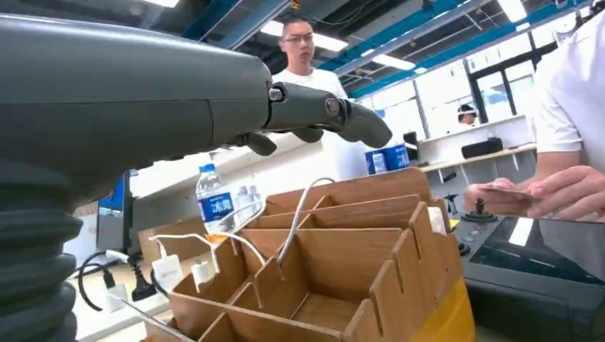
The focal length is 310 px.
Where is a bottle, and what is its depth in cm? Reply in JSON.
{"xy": [215, 202], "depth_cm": 58.2}
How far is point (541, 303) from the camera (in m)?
0.197
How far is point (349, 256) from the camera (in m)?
0.210
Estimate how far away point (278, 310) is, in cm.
22.7
